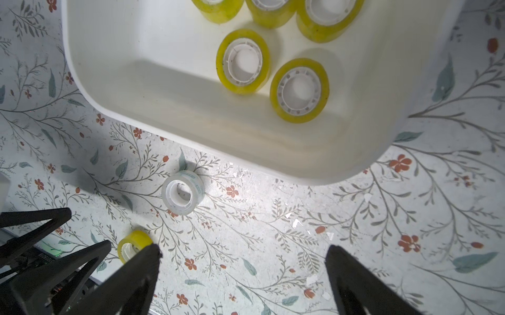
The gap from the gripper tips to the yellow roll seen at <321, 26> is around 0.159 metres.
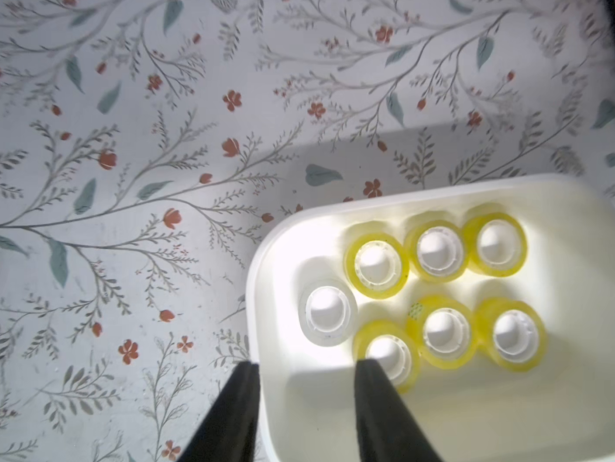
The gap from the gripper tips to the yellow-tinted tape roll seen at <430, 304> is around 0.169 metres.
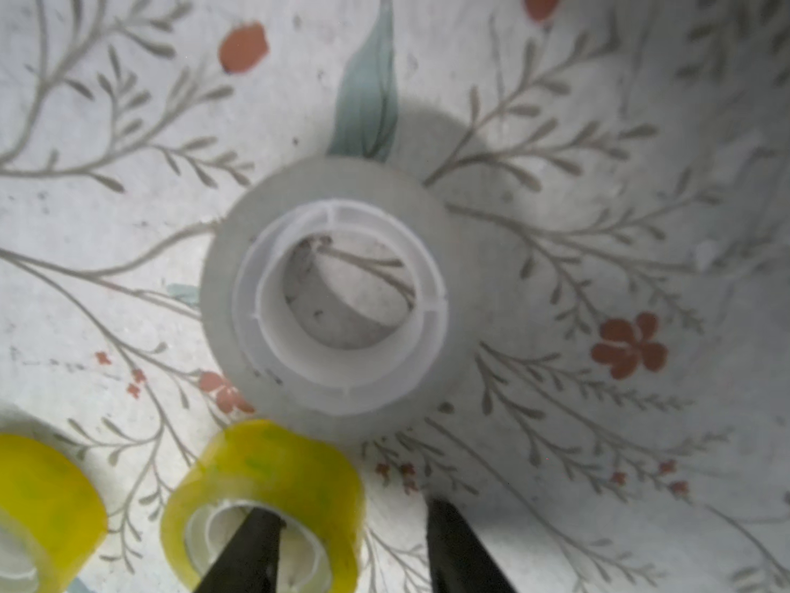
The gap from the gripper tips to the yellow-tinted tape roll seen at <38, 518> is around 0.088 metres.
